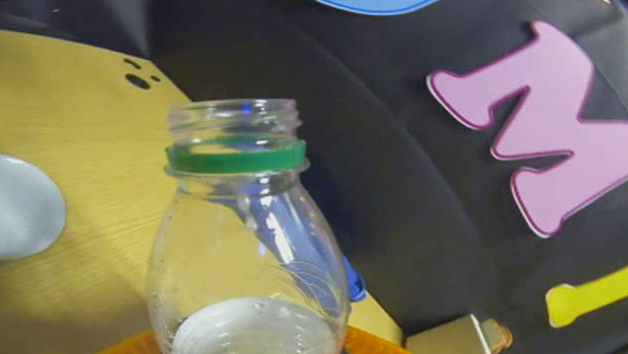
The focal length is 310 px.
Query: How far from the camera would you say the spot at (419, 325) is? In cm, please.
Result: 59
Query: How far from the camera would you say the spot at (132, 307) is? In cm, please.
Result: 17
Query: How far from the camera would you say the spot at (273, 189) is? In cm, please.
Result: 8
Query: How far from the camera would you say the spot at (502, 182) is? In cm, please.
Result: 44
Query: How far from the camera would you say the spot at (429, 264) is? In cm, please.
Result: 54
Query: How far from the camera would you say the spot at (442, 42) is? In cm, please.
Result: 41
